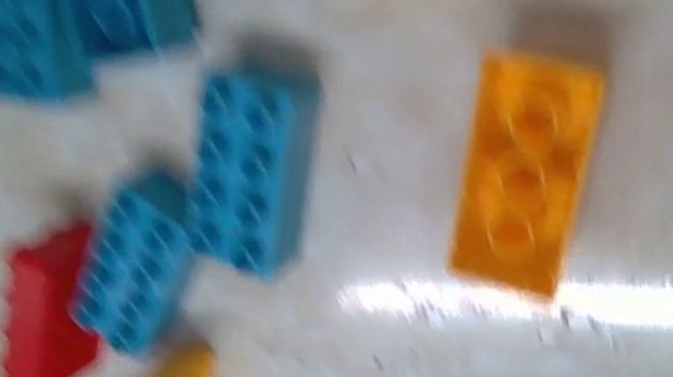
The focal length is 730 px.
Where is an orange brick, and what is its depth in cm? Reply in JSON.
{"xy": [526, 171], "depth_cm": 19.2}
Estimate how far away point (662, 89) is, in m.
0.19
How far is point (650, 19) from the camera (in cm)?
18.8
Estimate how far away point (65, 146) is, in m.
0.27
